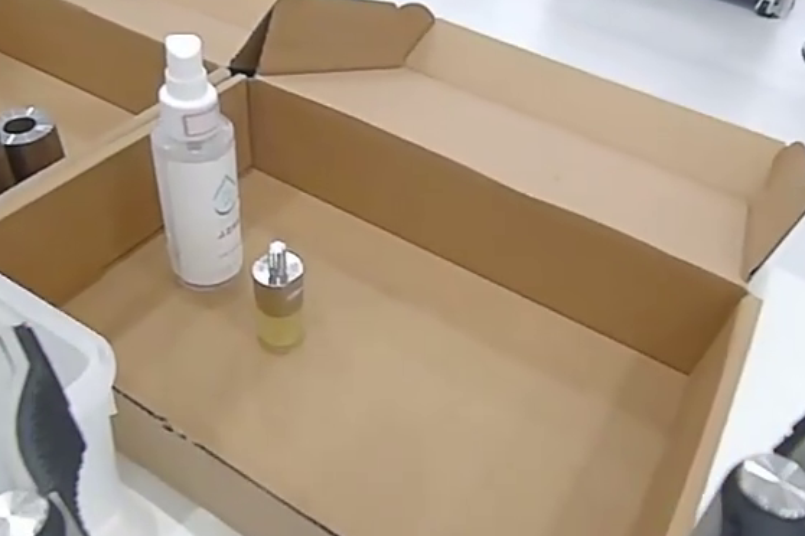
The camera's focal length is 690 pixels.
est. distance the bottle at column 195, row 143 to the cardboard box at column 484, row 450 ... 20.1 cm.
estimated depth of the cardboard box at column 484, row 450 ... 33.7 cm.
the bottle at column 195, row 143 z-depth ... 32.4 cm.
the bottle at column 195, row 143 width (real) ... 3.8 cm.
